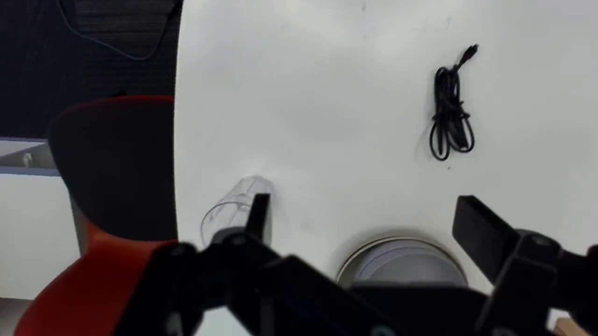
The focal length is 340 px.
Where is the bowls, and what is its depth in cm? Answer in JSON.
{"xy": [413, 263], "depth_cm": 51.1}
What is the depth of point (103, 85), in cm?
145.9
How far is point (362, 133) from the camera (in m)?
0.553
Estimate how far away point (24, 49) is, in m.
1.448
